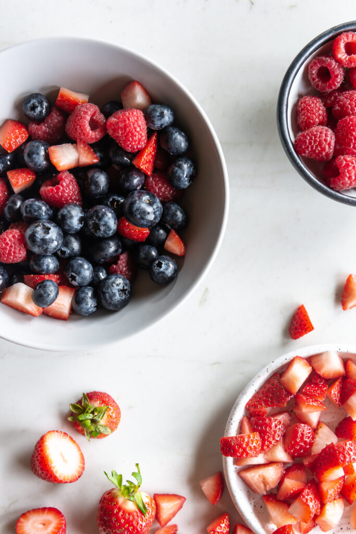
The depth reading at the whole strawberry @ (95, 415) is 38.2 cm.
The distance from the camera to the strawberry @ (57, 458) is 38.1 cm.
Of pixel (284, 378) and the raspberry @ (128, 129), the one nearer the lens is the raspberry @ (128, 129).
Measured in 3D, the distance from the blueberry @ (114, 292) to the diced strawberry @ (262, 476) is 14.2 cm.
